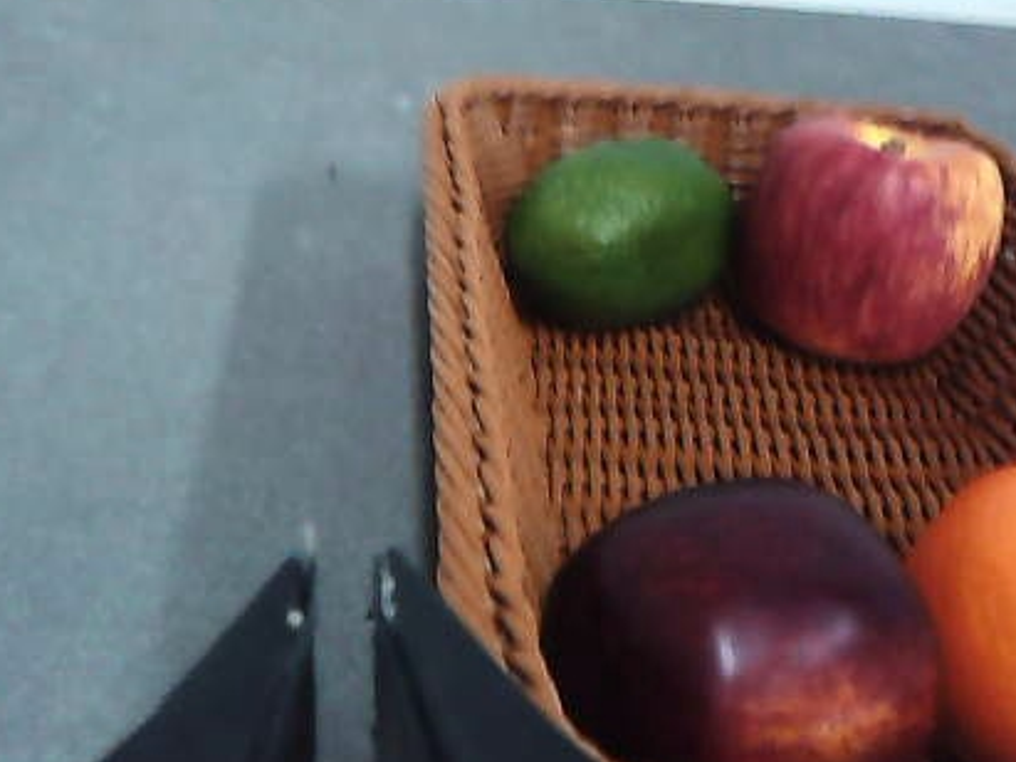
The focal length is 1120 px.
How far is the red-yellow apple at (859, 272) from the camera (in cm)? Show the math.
Actual span ≈ 7.0 cm
Edges: (839, 358), (895, 128)
Span in pixels = sqrt((895 - 839)^2 + (358 - 128)^2) = 237 px
Distance = focal length * actual span / span in pixels = 1120 * 7.0 / 237 = 33.1 cm
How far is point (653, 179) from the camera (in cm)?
33.8
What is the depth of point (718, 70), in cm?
61.4
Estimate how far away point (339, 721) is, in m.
0.246
